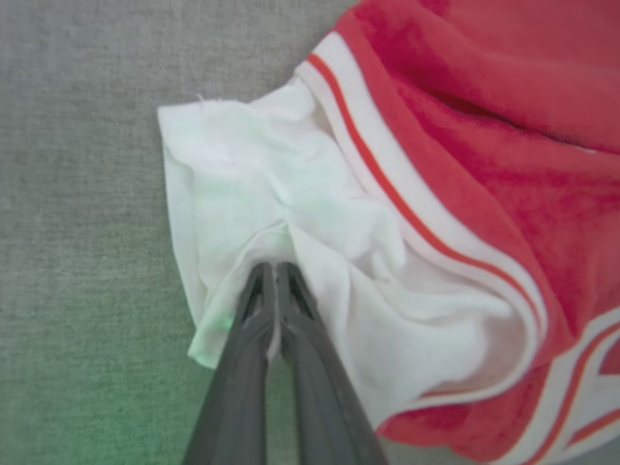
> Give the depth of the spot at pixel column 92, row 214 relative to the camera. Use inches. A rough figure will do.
Roughly 3 in from the viewpoint.
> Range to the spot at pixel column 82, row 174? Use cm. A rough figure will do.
Roughly 8 cm.
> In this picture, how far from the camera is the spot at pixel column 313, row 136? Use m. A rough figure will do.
0.10 m.
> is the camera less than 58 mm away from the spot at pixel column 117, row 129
no
